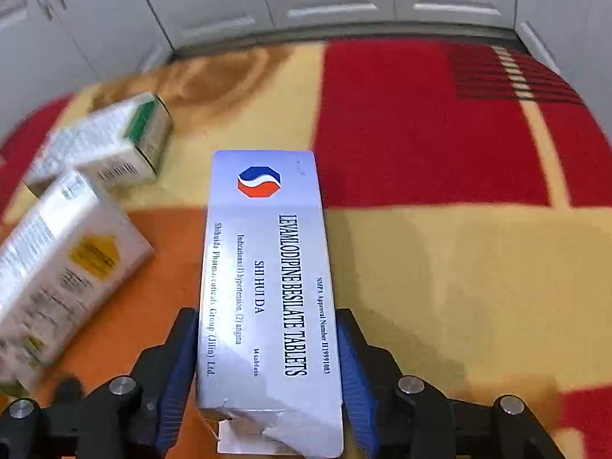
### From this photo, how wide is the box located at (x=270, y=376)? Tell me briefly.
4.3 cm wide.

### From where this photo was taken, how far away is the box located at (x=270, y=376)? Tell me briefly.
9.5 cm.

